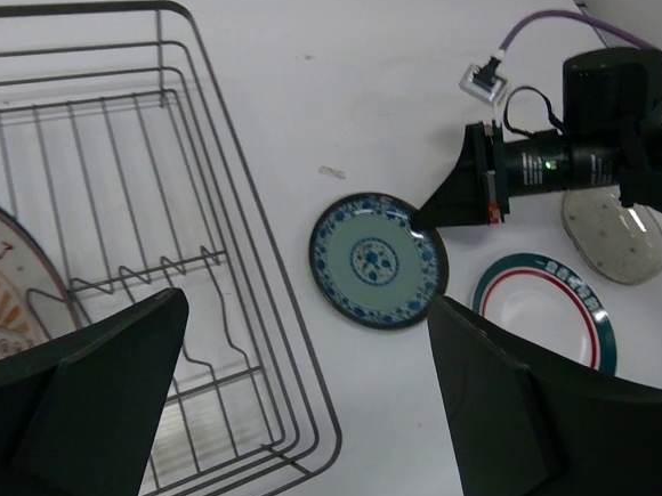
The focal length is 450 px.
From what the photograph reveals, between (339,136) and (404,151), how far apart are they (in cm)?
8.2

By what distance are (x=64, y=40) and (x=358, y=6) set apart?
1.233 feet

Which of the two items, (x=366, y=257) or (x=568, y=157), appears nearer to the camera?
(x=568, y=157)

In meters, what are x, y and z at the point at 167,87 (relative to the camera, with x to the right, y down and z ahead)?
(-0.181, -0.178, 0.490)

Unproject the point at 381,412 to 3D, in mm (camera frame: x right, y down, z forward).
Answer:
(47, 152, 413)

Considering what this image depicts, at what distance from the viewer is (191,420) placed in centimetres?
36.8

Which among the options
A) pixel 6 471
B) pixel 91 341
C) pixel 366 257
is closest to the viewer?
pixel 6 471

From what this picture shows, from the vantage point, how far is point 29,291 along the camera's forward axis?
32.4cm

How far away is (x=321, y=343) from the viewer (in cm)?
42.4

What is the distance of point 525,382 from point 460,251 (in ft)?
1.45

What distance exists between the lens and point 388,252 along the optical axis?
1.565 ft

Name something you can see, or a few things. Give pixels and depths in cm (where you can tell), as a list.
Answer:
- dish rack (221, 123): 49.1 cm
- small teal-patterned plate (377, 260): 47.0 cm
- small clear-grey glass plate (614, 236)

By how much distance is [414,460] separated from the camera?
0.40 meters

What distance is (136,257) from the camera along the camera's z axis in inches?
16.04

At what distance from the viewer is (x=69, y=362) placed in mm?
85

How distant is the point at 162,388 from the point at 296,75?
0.48 metres

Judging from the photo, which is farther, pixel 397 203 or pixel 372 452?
pixel 397 203

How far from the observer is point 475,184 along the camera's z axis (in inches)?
17.80
